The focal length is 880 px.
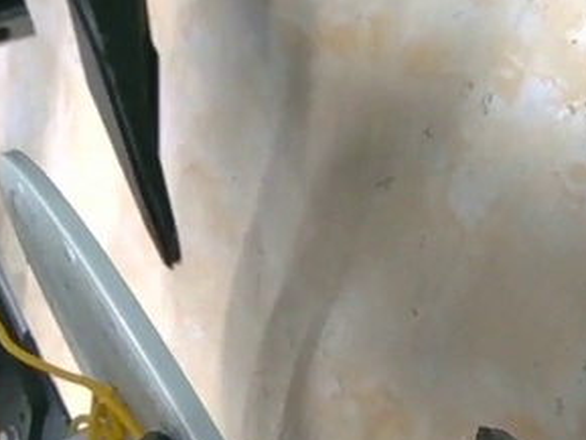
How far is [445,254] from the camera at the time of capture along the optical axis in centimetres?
20.6

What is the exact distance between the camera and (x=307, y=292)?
256 millimetres

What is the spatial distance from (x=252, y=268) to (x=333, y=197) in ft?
0.165

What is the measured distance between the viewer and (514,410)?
0.620 ft

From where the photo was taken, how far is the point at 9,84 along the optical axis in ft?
1.570

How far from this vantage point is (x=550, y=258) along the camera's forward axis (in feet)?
0.588

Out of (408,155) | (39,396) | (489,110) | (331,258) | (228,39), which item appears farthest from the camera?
(39,396)

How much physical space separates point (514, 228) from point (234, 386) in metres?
0.138

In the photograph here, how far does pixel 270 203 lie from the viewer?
270 millimetres

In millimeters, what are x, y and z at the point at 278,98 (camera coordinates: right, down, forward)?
(-4, -35, 263)

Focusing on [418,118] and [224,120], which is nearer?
[418,118]

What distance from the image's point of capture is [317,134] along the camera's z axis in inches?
9.77

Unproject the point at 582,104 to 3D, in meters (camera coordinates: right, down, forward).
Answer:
(0.057, -0.022, 0.171)

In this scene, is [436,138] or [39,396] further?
[39,396]

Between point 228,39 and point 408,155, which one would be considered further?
point 228,39

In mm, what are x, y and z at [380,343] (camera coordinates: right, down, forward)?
(23, 33, 228)

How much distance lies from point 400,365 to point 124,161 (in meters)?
0.091

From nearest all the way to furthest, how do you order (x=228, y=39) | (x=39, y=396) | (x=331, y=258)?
(x=331, y=258) → (x=228, y=39) → (x=39, y=396)

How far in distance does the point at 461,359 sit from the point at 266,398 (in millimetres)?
92

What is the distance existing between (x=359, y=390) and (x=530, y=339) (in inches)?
2.55

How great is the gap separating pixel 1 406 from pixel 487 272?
38.5 cm

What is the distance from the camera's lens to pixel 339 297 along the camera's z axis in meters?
0.243

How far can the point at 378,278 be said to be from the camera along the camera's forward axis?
227 mm
